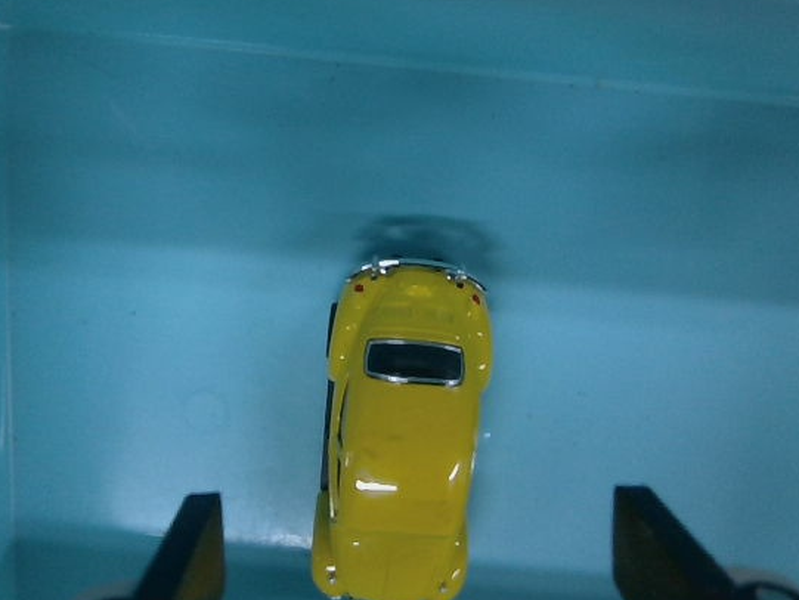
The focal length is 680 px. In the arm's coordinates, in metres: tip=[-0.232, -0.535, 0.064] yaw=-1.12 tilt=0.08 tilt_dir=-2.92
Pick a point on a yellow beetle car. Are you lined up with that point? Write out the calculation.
Yellow beetle car: pixel (403, 447)
Where the gripper would land: (410, 467)
Offset right in the image: about -0.002 m
Offset up in the image: about 0.005 m
Image right, in the arm's axes = (cos(yaw), sin(yaw)) = (cos(-1.12), sin(-1.12)) = (0.436, -0.900)
Image up, in the arm's axes = (-sin(yaw), cos(yaw)) = (0.900, 0.436)
Move = offset right * image right + offset up * image up = -0.002 * (0.436, -0.900) + 0.005 * (0.900, 0.436) = (0.004, 0.004) m
Goal = tip + move = (-0.232, -0.535) + (0.004, 0.004) = (-0.228, -0.531) m
Length of the move = sqrt(0.004^2 + 0.004^2) = 0.006 m
Lined up (within 0.02 m)? 0.006 < 0.02, so yes
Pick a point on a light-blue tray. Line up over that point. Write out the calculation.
Light-blue tray: pixel (155, 350)
Where the gripper would land: (410, 467)
Offset right in the image: about -0.078 m
Offset up in the image: about 0.022 m
Image right, in the arm's axes = (cos(yaw), sin(yaw)) = (cos(-1.12), sin(-1.12)) = (0.436, -0.900)
Image up, in the arm's axes = (-sin(yaw), cos(yaw)) = (0.900, 0.436)
Move = offset right * image right + offset up * image up = -0.078 * (0.436, -0.900) + 0.022 * (0.900, 0.436) = (-0.014, 0.080) m
Goal = tip + move = (-0.232, -0.535) + (-0.014, 0.080) = (-0.246, -0.455) m
Length of the move = sqrt((-0.014)^2 + 0.080^2) = 0.081 m
Already lined up (within 0.02 m)? 0.081 >= 0.02, so no
